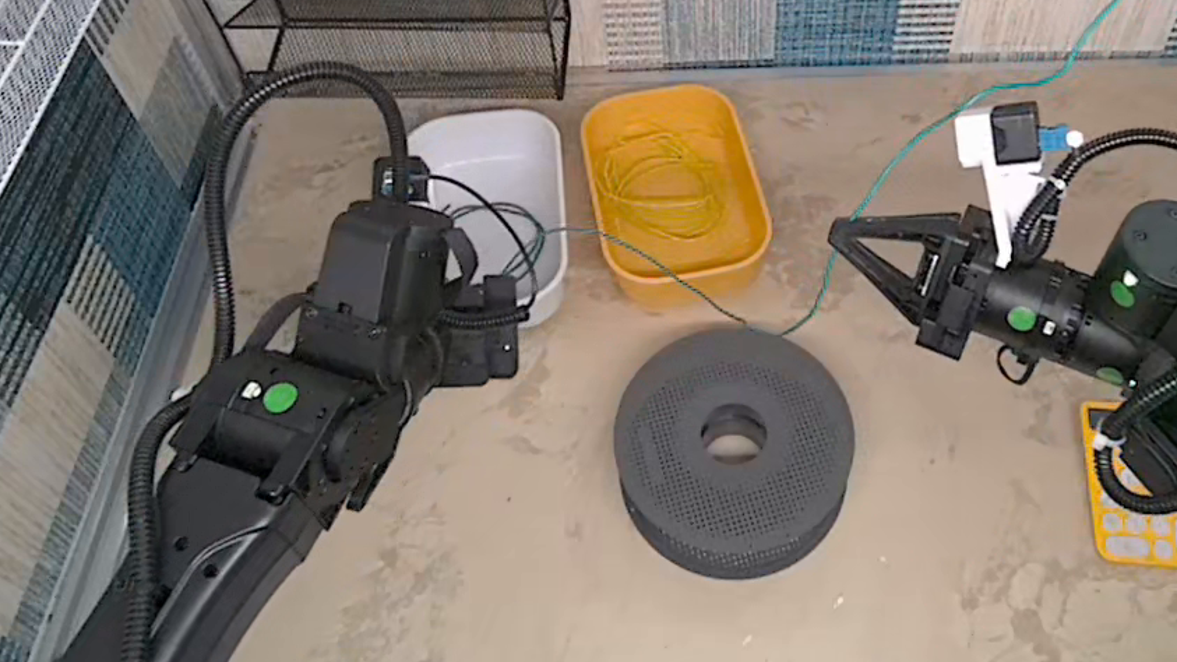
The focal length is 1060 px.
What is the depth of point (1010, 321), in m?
0.62
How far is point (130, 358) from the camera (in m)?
1.04
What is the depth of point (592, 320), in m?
1.03
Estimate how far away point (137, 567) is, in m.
0.45
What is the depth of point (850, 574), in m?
0.88
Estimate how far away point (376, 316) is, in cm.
54.0
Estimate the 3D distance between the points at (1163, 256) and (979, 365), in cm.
47.5
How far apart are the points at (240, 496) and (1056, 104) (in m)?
0.99
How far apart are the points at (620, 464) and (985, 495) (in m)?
0.32
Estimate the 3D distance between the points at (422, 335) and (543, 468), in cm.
35.2
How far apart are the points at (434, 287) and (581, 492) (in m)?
0.40
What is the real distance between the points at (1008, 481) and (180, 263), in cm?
86.7
